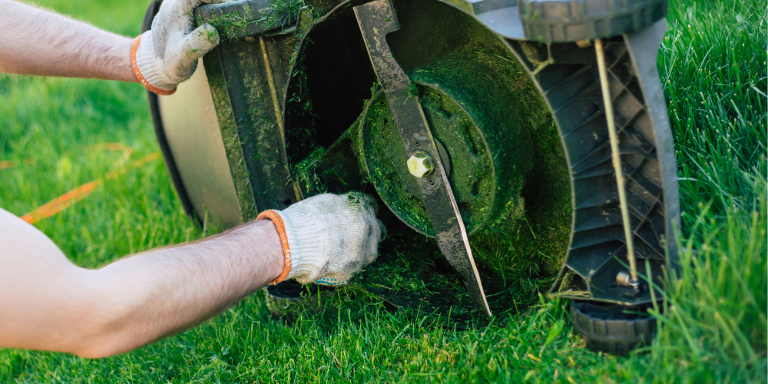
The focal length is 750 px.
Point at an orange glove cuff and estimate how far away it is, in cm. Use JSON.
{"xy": [283, 240], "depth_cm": 91.8}
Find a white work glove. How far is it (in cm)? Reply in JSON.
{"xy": [327, 237], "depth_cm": 92.7}
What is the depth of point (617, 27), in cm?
67.0
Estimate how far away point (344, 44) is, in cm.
104.7
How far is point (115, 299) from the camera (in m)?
0.775
